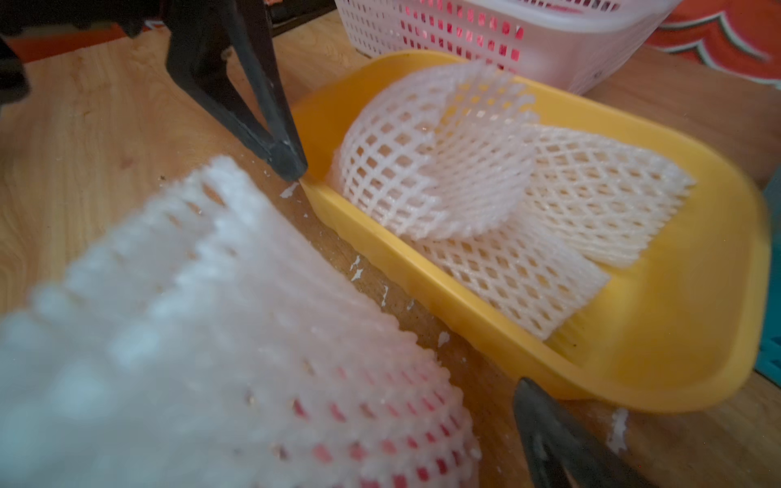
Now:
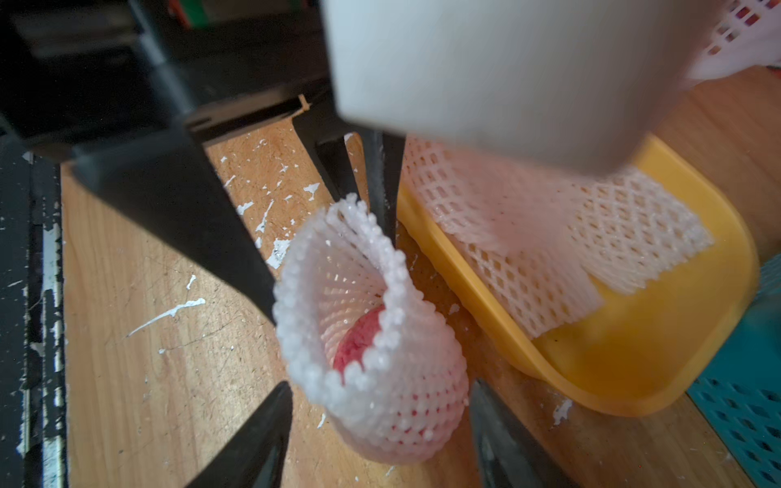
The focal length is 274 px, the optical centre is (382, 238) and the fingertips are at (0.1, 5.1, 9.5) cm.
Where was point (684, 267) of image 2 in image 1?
[681, 210]
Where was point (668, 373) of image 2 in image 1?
[722, 348]
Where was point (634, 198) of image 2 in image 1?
[594, 155]
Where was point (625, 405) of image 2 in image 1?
[688, 395]
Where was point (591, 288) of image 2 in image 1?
[587, 264]
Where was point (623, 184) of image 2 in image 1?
[577, 146]
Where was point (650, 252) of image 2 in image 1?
[635, 204]
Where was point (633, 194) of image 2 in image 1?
[592, 152]
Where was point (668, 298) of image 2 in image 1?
[678, 254]
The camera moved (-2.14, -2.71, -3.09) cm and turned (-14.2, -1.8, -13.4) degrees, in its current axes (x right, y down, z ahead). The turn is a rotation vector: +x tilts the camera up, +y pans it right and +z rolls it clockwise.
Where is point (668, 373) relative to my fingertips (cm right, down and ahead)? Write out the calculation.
Match in image 1: (722, 348)
Lens distortion: small, but non-square pixels can throw off triangulation
Depth by eye: about 13.6 cm
Right of the camera: about 14.3 cm
Down from the camera: about 6.3 cm
Offset = (right, down, depth) - fingertips = (14.3, 6.3, 13.6) - (0.1, 5.1, 9.5) = (14.2, 1.2, 4.1) cm
Is that point where the fingertips would close? no
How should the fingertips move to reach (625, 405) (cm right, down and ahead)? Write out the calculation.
Match in image 1: (688, 395)
Lens distortion: small, but non-square pixels can throw off triangulation
Depth by eye: about 12.5 cm
Right of the camera: about 11.2 cm
Down from the camera: about 7.2 cm
Offset = (right, down, depth) - fingertips = (11.2, 7.2, 12.5) - (0.1, 5.1, 9.5) = (11.1, 2.1, 3.0) cm
Is that point where the fingertips would close? no
